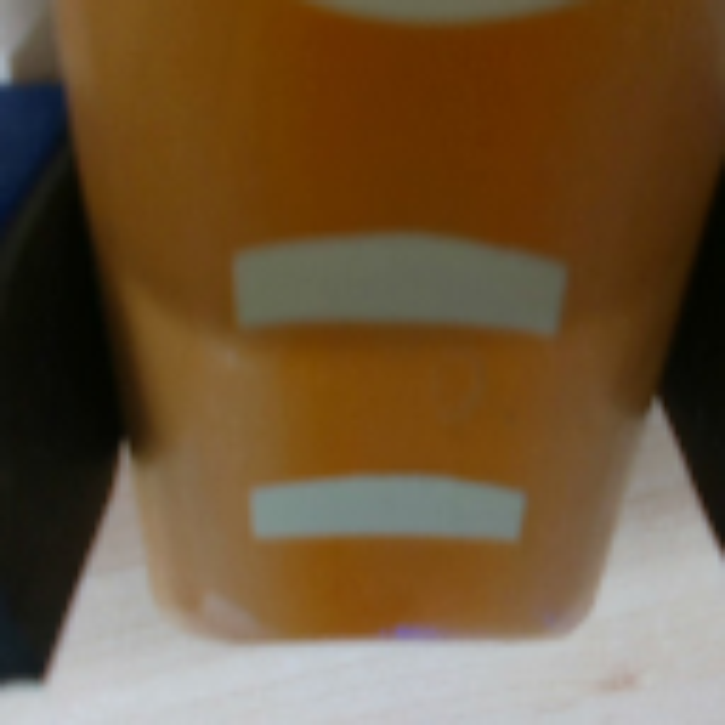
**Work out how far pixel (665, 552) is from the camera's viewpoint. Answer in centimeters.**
Maybe 10.3 cm.

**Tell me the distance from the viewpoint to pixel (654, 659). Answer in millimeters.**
Roughly 113 mm from the viewpoint.

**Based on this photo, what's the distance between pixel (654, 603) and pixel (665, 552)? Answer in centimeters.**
Roughly 0.8 cm.

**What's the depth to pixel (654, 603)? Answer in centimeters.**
10.8 cm or so.

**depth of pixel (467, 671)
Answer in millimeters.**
114 mm, roughly.

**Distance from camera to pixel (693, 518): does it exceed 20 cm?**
nope

